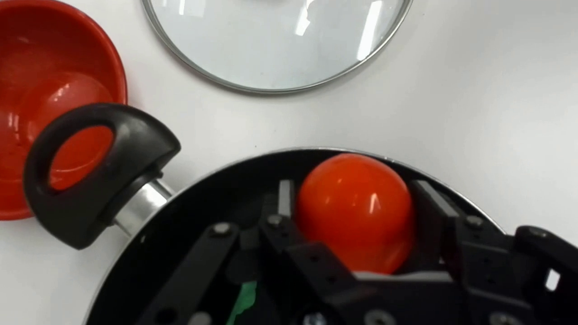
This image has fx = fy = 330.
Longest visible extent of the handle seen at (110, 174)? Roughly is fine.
82 millimetres, roughly.
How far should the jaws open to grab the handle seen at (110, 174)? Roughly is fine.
About 57 millimetres, judging by the image.
